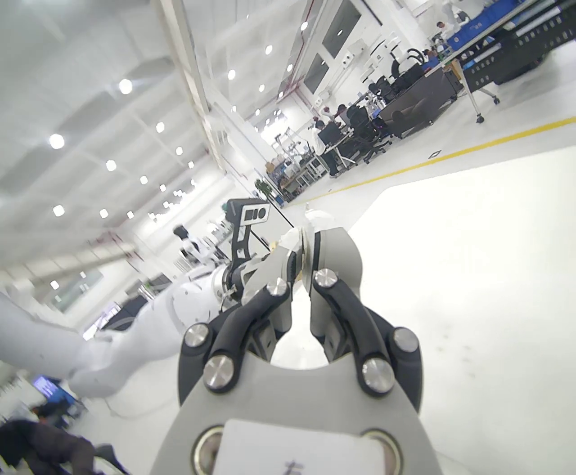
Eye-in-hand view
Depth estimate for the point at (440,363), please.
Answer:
0.23m.
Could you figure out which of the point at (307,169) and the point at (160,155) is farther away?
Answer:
The point at (307,169).
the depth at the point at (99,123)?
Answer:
3.20m.
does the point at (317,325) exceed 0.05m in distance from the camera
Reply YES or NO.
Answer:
YES.
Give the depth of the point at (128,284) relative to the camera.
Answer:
5.83m.
